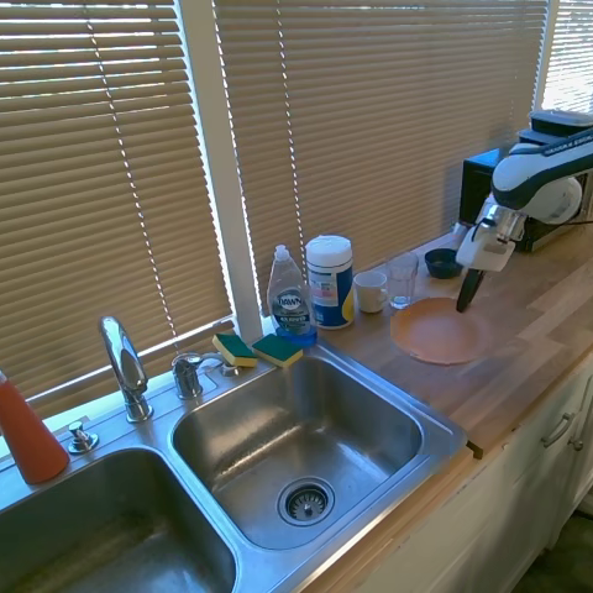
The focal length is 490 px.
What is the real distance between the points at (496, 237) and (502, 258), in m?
0.100
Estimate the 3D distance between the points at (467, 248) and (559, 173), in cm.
22.1
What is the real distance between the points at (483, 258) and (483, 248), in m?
0.029
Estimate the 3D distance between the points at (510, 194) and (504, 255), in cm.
24.7
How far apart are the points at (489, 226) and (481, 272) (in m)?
0.103
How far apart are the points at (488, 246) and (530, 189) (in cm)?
17.4
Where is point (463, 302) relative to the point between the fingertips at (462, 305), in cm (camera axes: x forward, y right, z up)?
-1.2, 0.0, 0.8
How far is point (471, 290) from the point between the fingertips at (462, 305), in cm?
4.3
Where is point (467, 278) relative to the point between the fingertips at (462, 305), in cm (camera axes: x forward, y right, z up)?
-2.6, 0.5, 5.7
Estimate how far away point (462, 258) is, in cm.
94.7
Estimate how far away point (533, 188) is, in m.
0.822
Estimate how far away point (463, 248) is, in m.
0.945
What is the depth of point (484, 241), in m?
0.939
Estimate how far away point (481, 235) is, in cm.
93.3
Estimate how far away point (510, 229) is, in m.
0.970
